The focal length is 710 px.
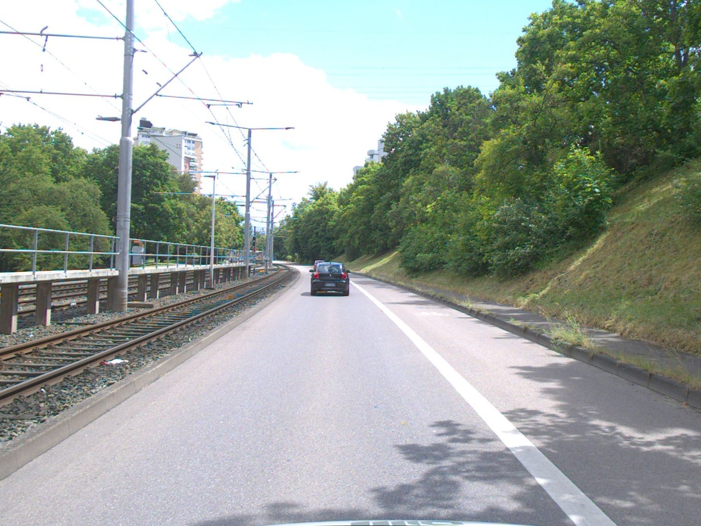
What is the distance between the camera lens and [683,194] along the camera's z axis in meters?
17.0

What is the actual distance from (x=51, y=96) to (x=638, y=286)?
16.6 m

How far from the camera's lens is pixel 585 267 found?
21.0 meters

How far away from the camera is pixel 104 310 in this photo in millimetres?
20758

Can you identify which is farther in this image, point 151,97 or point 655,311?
point 151,97

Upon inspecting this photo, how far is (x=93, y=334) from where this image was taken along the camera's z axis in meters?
14.3

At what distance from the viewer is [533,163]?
91.6ft

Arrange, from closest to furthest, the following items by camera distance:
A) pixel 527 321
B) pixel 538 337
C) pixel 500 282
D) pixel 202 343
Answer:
pixel 202 343, pixel 538 337, pixel 527 321, pixel 500 282

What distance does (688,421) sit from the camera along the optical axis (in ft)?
22.6

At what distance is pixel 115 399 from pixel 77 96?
15.3 metres

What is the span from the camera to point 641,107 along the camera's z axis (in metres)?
34.8

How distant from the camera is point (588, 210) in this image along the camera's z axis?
2353 centimetres

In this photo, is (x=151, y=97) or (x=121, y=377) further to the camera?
(x=151, y=97)

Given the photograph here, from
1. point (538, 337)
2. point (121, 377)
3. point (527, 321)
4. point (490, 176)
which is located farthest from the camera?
point (490, 176)

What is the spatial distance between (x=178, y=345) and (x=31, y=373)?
10.7 ft

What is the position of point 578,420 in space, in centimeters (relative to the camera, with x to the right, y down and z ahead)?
(226, 148, 695)

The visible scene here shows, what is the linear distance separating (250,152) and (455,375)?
148ft

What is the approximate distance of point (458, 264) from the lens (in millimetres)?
36895

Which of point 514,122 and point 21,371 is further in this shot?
point 514,122

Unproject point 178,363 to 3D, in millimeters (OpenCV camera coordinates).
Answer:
(-2464, 1370, 10199)

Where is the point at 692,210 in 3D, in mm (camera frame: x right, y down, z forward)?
(8503, -1236, 17340)

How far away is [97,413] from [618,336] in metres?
9.65

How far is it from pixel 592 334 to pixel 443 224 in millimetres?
27284
